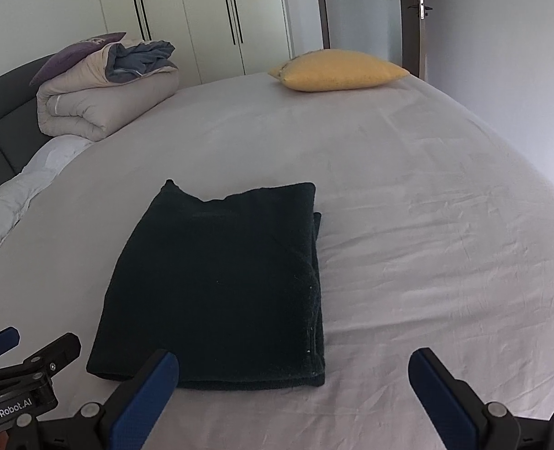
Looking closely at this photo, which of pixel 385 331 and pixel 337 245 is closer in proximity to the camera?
pixel 385 331

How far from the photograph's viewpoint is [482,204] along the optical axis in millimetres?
329

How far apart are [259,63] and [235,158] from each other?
226.6 centimetres

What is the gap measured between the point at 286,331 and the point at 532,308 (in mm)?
252

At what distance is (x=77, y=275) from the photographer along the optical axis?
38.8 centimetres

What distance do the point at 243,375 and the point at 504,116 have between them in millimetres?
2236

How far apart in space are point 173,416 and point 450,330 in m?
0.243

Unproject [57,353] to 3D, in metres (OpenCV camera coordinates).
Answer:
(-0.106, 0.055, 0.093)

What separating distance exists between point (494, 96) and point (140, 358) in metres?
2.388

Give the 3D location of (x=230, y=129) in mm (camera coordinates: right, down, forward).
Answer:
(-123, -253, 712)

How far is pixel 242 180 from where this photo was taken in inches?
18.85

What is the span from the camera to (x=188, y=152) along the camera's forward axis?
2.135 ft

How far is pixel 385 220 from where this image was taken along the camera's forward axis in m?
0.322

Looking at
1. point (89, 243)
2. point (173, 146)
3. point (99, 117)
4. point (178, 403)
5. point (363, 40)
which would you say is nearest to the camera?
point (178, 403)

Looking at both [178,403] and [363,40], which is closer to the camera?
[178,403]

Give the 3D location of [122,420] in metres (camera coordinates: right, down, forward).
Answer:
(-0.046, 0.053, 0.058)

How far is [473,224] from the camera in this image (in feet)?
0.975

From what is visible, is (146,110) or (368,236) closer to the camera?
(368,236)

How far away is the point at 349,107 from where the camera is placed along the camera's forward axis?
714mm

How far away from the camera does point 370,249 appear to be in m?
0.285

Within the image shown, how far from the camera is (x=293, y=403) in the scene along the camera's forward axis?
173 millimetres

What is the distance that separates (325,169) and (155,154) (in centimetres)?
48.8

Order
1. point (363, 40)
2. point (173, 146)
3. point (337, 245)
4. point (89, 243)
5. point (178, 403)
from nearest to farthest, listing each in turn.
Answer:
point (178, 403) < point (337, 245) < point (89, 243) < point (173, 146) < point (363, 40)
